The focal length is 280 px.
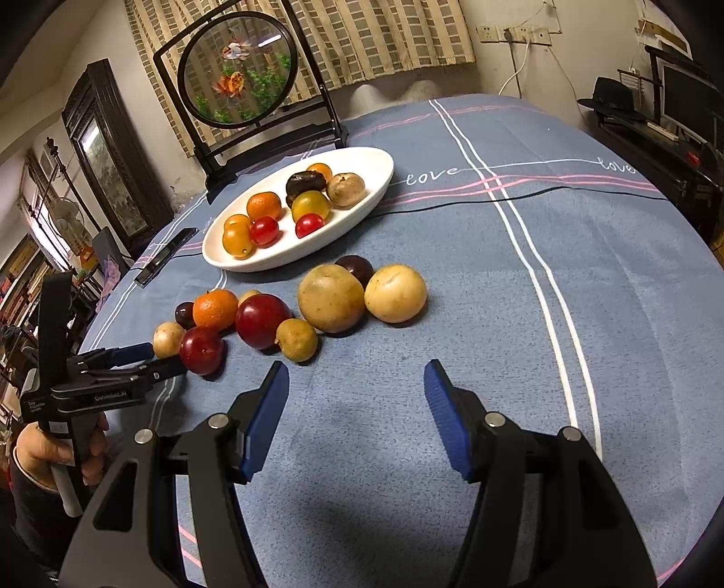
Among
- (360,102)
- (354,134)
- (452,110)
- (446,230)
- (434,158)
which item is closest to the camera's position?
(446,230)

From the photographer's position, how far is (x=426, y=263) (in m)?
0.206

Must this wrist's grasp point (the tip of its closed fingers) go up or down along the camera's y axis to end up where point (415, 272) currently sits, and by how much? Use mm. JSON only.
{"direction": "up", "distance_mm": 50}

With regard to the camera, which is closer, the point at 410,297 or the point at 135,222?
the point at 410,297

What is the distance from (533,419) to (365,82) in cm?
125.1

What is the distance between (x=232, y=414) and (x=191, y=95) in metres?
0.729

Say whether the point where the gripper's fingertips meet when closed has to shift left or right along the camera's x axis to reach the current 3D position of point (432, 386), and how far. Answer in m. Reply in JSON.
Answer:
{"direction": "right", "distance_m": 0.030}

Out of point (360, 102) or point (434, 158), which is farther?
point (360, 102)

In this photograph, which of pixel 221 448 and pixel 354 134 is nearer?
pixel 221 448

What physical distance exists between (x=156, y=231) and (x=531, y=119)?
6.126ft

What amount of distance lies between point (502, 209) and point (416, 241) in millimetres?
86

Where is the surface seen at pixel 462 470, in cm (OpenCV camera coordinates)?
(3.0, 5.1, 6.5)

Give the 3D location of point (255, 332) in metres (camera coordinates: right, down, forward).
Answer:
(-0.071, 0.025, 0.181)

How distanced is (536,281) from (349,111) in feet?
3.887

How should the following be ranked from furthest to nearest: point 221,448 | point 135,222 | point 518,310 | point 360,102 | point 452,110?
point 135,222, point 360,102, point 452,110, point 518,310, point 221,448

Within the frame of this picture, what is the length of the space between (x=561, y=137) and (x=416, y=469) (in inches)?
17.55

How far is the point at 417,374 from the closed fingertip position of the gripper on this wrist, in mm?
38

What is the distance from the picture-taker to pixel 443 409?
91 mm

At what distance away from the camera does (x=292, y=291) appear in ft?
0.769

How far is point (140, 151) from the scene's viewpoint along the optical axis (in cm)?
115.1

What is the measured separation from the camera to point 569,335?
0.406 feet

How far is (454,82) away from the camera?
848 millimetres

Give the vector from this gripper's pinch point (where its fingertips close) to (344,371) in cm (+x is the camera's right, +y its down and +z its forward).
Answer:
(-1.0, 1.0, 3.6)

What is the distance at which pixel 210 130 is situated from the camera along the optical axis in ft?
3.403

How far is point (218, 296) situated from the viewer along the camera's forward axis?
21.7 centimetres

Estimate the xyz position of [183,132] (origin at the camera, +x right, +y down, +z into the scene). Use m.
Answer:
(-0.917, -0.851, 1.055)

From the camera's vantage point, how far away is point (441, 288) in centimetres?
18.5
